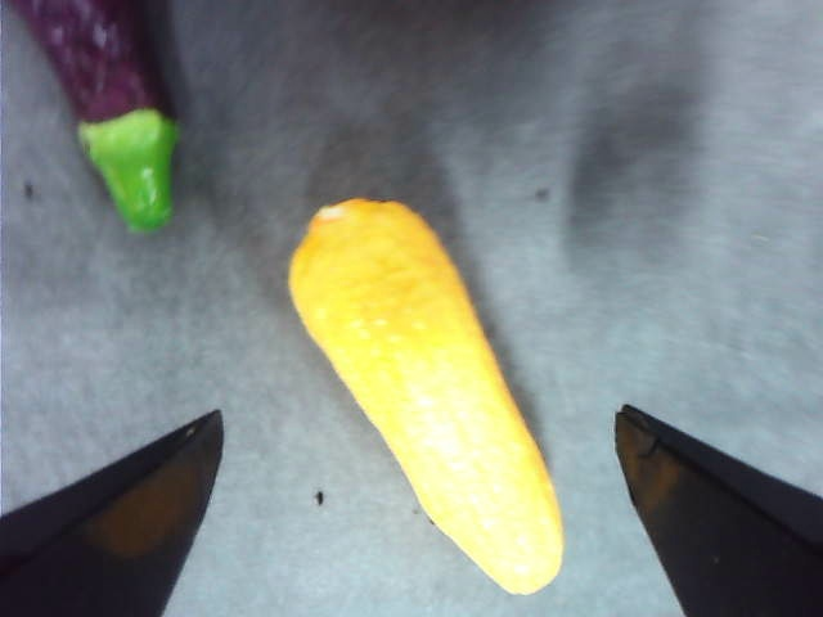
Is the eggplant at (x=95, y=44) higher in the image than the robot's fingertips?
Yes.

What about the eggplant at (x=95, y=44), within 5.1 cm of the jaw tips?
No.

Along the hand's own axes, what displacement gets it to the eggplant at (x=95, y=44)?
Left by 7.3 cm; up by 8.2 cm; forward by 3.0 cm.

